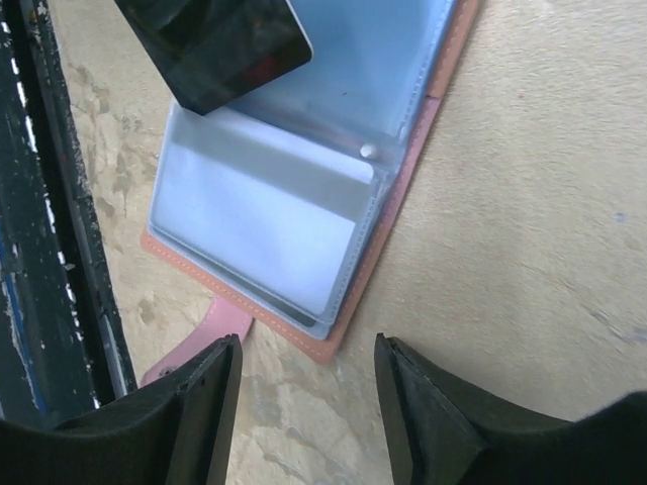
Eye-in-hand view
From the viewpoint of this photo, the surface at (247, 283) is 17 cm away.
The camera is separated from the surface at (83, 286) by 25 cm.
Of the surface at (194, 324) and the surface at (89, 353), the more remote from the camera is the surface at (89, 353).
